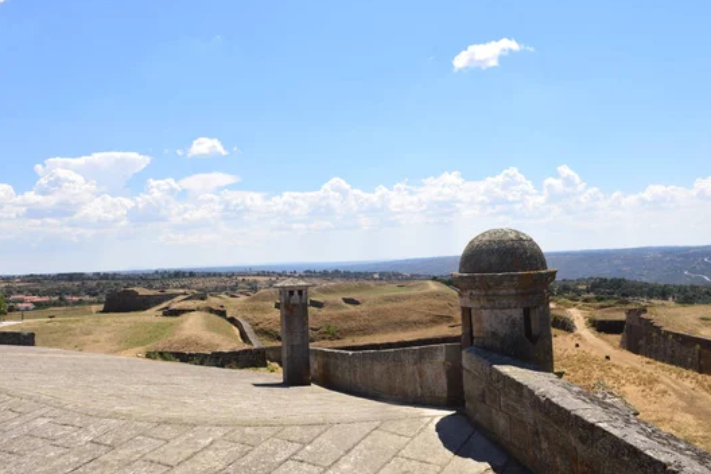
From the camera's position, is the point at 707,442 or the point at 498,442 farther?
the point at 707,442

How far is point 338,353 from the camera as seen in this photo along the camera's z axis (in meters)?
12.2

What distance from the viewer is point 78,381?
931 centimetres

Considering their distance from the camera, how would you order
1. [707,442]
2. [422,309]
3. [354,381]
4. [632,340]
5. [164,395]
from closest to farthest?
1. [164,395]
2. [354,381]
3. [707,442]
4. [632,340]
5. [422,309]

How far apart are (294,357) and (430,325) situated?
105 feet

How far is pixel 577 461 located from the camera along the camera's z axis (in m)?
4.14

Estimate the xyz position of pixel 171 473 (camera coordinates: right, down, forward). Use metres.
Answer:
(-1.64, 2.12, 4.97)

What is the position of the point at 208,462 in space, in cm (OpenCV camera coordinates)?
(-137, 210, 517)

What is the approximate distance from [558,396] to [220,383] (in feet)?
27.3

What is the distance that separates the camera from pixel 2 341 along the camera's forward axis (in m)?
20.3

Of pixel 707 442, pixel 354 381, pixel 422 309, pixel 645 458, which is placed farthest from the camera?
pixel 422 309

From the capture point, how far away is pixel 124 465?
5195 mm

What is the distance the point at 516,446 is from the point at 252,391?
617cm

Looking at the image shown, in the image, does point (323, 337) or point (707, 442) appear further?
point (323, 337)

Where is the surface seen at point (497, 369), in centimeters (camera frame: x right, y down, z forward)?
(141, 132, 556)

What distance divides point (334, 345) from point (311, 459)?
98.9 feet

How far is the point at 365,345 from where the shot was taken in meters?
32.4

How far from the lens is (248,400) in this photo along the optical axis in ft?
27.6

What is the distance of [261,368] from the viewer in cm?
1998

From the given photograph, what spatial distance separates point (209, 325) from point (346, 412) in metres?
26.5

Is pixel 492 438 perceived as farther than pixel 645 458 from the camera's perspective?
Yes

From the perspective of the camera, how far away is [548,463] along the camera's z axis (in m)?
4.56

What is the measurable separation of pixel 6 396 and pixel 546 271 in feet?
23.5
